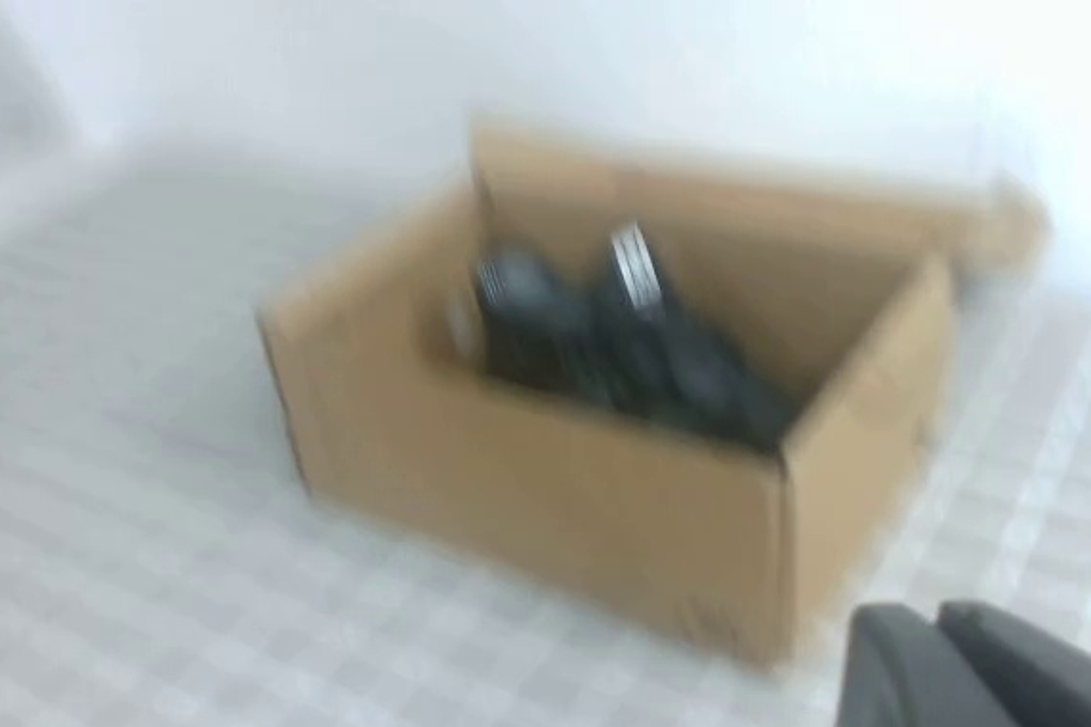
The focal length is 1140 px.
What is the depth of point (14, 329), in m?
0.927
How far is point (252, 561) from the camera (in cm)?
66.8
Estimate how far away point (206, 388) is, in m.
0.826
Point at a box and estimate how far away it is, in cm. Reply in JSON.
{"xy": [716, 542], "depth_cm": 53.7}
